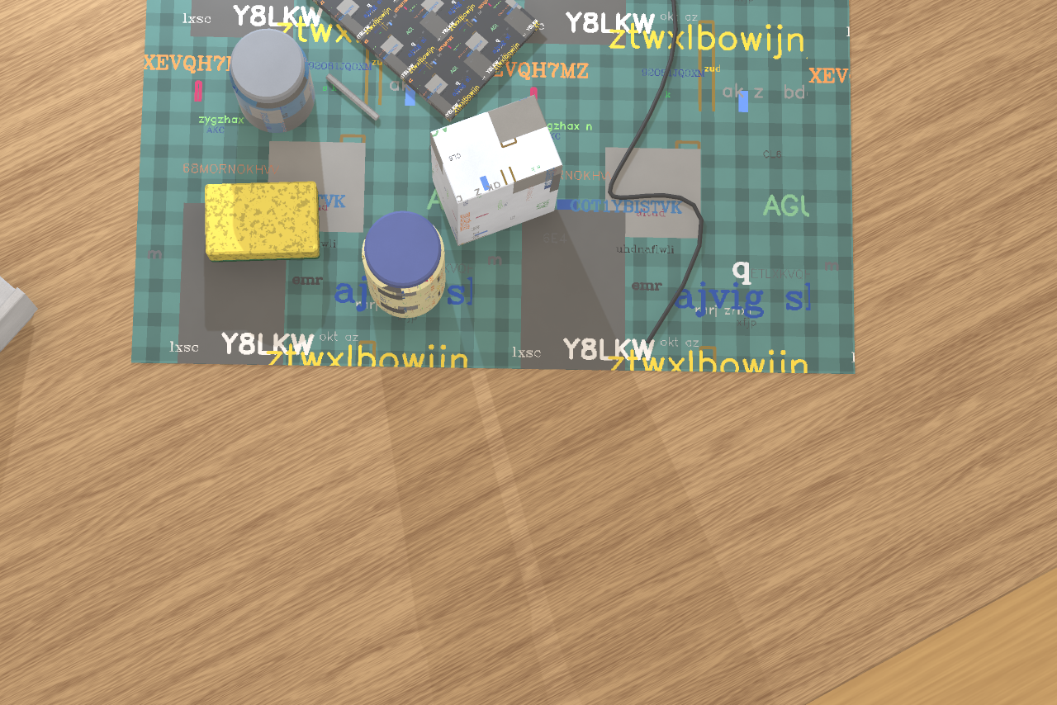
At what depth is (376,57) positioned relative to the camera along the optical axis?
1893 mm

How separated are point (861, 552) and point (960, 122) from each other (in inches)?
16.07

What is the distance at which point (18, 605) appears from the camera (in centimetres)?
180.3

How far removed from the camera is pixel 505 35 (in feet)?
6.21

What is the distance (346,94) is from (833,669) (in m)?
0.68

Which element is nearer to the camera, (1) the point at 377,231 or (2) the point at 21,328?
(1) the point at 377,231

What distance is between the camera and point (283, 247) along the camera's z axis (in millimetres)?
1828

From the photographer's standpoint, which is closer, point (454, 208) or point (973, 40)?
point (454, 208)

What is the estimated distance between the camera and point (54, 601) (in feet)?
5.92

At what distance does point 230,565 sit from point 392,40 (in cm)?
49.6

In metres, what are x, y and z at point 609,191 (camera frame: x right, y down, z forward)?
(0.073, -0.146, 1.878)

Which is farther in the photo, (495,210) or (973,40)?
(973,40)

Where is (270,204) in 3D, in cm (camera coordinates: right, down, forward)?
(-22.9, -13.1, 183.4)

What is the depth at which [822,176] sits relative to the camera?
189.0 cm

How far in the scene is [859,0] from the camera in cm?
192.1

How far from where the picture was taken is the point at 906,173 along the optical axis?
189.4cm

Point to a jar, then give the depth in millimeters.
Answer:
[272, 80], 1781 millimeters

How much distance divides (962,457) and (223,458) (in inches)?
25.92
